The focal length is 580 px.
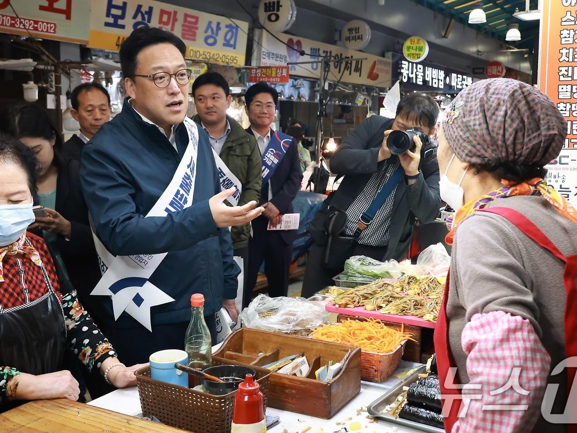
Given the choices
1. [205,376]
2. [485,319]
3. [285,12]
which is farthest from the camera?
[285,12]

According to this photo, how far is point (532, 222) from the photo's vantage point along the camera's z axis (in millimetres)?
1071

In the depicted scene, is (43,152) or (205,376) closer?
(205,376)

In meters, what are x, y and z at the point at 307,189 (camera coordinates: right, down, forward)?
(0.25, -0.36, 7.73)

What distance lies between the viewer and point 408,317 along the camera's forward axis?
201cm

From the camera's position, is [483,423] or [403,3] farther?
[403,3]

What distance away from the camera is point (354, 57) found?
10080 millimetres

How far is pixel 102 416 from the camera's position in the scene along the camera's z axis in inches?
57.4

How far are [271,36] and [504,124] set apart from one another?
23.4ft

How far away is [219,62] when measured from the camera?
267 inches

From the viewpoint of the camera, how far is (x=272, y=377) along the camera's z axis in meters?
1.59

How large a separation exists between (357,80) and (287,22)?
326cm

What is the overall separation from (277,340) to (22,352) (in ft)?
2.43

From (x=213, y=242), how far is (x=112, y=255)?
0.37m

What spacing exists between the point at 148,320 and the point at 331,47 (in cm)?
807

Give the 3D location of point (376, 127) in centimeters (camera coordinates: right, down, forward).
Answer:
(48, -49, 317)

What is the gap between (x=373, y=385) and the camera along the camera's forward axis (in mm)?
1781

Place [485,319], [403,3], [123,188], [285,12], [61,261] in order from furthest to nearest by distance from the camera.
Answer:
[403,3]
[285,12]
[61,261]
[123,188]
[485,319]

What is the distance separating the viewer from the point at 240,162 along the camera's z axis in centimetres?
379

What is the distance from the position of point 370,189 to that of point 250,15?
5.28 m

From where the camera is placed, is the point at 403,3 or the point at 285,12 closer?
the point at 285,12

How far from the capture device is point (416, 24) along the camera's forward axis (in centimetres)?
1150

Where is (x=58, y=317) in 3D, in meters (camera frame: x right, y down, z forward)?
(-0.70, 0.31, 1.76)
